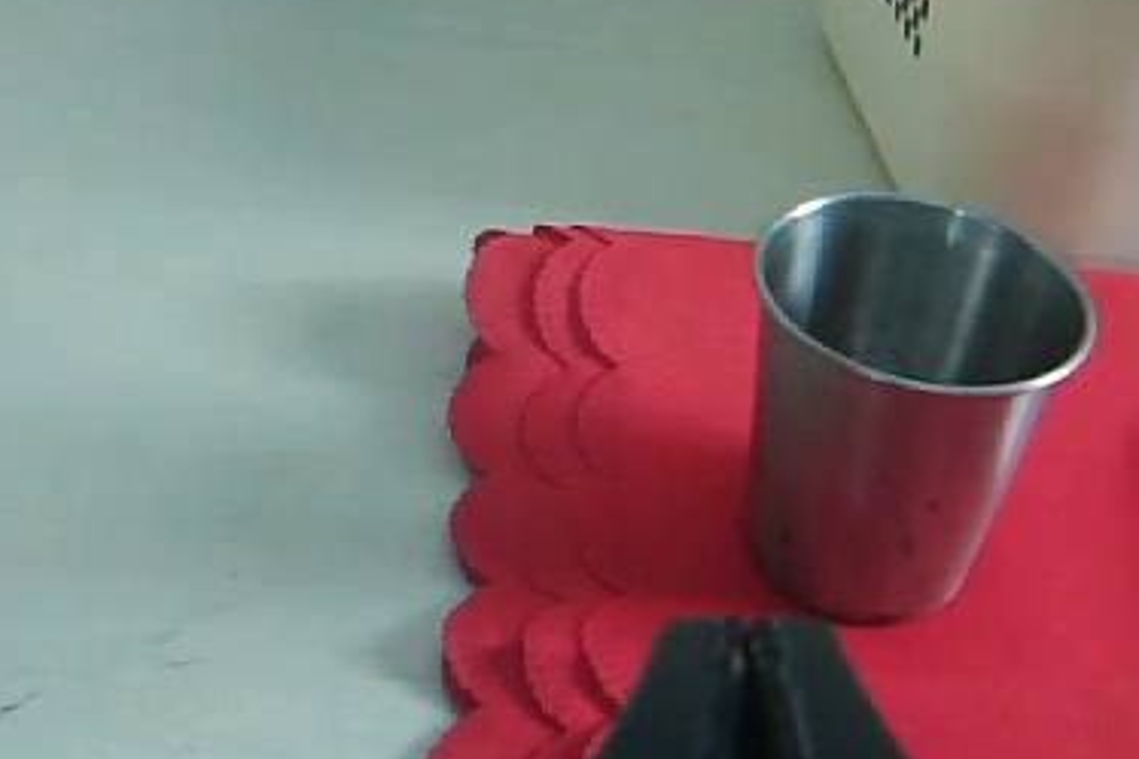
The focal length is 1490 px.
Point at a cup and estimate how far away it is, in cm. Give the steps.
Location: (921, 333)
Opposite edges: (917, 613), (928, 201)
Span in pixels = sqrt((928 - 917)^2 + (613 - 201)^2) = 412 px
Actual span ≈ 9.7 cm
Depth = focal length * actual span / span in pixels = 1490 * 9.7 / 412 = 35.1 cm
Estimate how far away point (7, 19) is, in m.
0.53
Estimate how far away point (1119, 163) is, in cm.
44.4
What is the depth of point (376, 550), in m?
0.36
